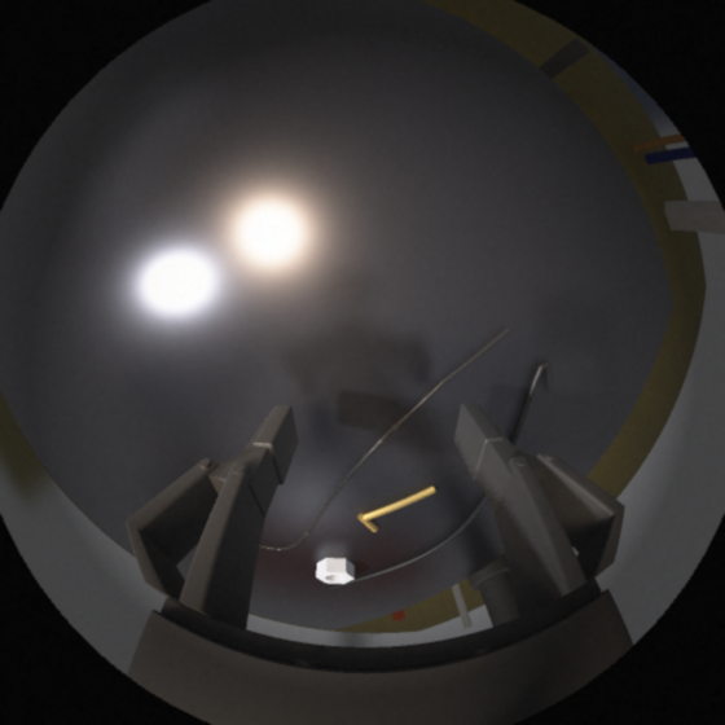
<question>which one closer to camera, the nut at (x=335, y=568) or the point at (x=363, y=385)?</question>
<answer>The point at (x=363, y=385).</answer>
<question>Can you tell me whether the hex key at (x=392, y=506) or the point at (x=255, y=319) is closer to the camera?</question>
<answer>The point at (x=255, y=319).</answer>
<question>For this image, is the point at (x=220, y=337) less than 8 in away from the camera?</question>
<answer>Yes.</answer>
<question>Give an estimate of the distance between the nut at (x=335, y=568) and the hex key at (x=392, y=506).</question>
<answer>~4.8 in.</answer>
<question>Find the real distance, not the image one, between the point at (x=363, y=385) and the point at (x=552, y=227).</question>
<answer>~7.2 in.</answer>
